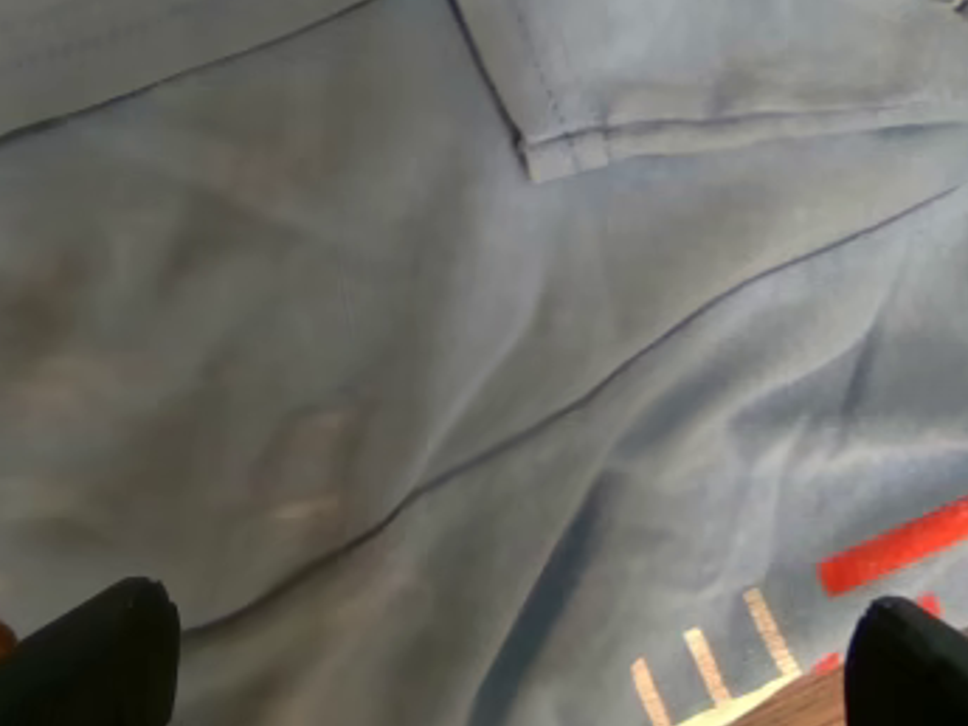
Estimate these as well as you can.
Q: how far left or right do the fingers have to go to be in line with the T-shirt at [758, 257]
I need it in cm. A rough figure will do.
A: The left/right gap between the gripper fingers and the T-shirt at [758, 257] measures 5 cm to the right.
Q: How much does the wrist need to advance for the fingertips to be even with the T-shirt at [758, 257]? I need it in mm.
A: Moving straight along its axis, the tool tip reaches the level of the T-shirt at [758, 257] after 94 mm.
